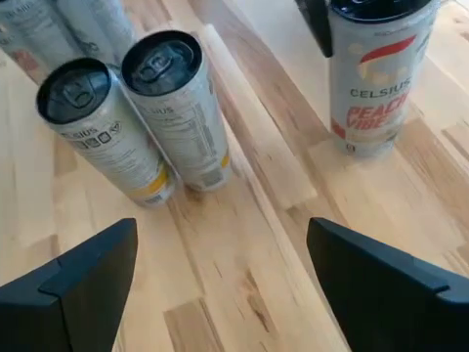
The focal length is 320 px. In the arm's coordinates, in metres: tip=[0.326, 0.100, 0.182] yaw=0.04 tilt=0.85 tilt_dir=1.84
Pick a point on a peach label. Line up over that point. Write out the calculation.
Peach label: at (374, 79)
Spot straight below the gripper: (264, 293)
Error right in the image ≈ 0.088 m
Error up in the image ≈ 0.116 m
Image right, in the arm's axes = (cos(yaw), sin(yaw)) = (cos(0.04), sin(0.04)) = (0.999, 0.040)
Image up, in the arm's axes = (-sin(yaw), cos(yaw)) = (-0.040, 0.999)
Move = error right * image right + error up * image up = 0.088 * (0.999, 0.040) + 0.116 * (-0.040, 0.999) = (0.083, 0.119) m
Target = tip + move = (0.326, 0.100) + (0.083, 0.119) = (0.409, 0.219) m
Distance to move = sqrt(0.083^2 + 0.119^2) = 0.145 m
Lined up to begin with (within 0.02 m)? 0.145 >= 0.02, so no
